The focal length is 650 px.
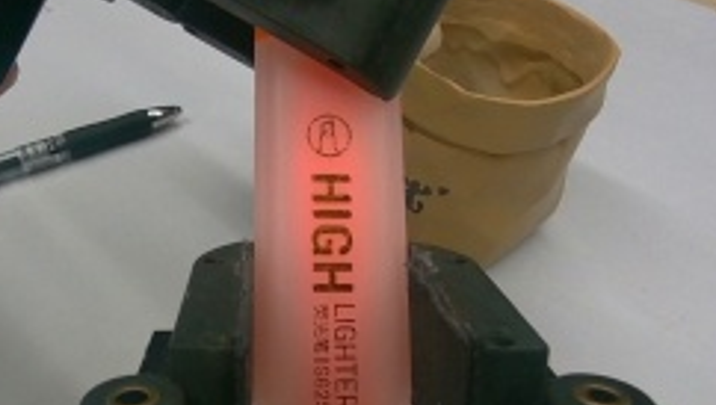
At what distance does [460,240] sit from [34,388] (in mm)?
149

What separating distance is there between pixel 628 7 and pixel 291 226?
0.376m

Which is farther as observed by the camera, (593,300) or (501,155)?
(593,300)

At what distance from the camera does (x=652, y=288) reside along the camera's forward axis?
0.801 ft

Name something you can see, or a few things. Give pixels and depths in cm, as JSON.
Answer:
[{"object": "black pen", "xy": [4, 169], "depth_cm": 25.1}, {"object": "translucent pink highlighter barrel", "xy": [329, 335], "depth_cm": 8.3}]

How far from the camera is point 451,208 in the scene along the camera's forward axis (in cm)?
21.8

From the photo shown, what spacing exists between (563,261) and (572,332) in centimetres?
3.2

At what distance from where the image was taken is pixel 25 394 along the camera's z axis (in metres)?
0.187

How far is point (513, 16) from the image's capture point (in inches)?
9.47

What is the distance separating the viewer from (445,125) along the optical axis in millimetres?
200

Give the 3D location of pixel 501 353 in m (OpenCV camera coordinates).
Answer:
(0.016, 0.017, 0.073)

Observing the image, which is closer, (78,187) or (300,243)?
(300,243)

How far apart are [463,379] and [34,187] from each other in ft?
0.768

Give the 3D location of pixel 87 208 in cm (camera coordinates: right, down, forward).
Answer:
(-10.9, 0.2, 24.9)

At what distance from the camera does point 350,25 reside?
7.6cm

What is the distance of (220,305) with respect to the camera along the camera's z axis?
0.077 metres

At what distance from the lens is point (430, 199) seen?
0.219 meters

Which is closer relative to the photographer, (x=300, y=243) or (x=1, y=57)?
(x=300, y=243)
